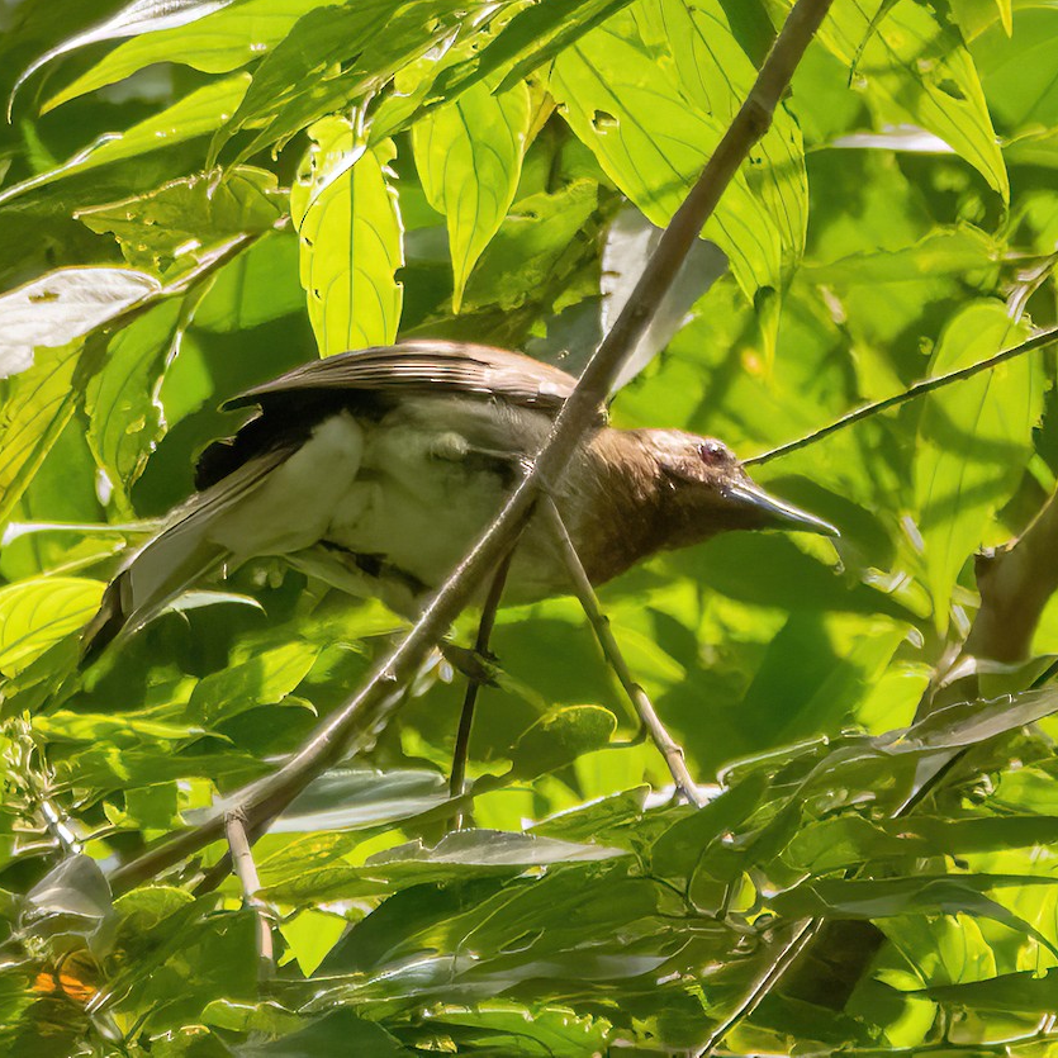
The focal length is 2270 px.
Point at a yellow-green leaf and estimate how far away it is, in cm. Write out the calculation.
Location: (972, 441)
Endpoints: (936, 620), (1000, 307)
Span in the image = sqrt((1000 - 936)**2 + (620 - 307)**2) = 319 px
Real span ~ 8.3 cm
Distance = focal length * real span / span in the image = 2270 * 8.3 / 319 = 59.1 cm
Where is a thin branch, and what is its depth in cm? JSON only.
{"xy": [980, 365], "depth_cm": 55.9}
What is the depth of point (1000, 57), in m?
0.685
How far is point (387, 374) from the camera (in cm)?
66.1
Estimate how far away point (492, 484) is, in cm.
69.2
